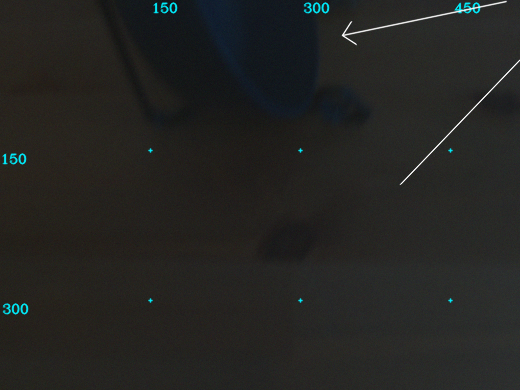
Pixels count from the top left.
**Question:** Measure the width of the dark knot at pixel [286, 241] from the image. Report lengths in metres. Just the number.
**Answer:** 0.027

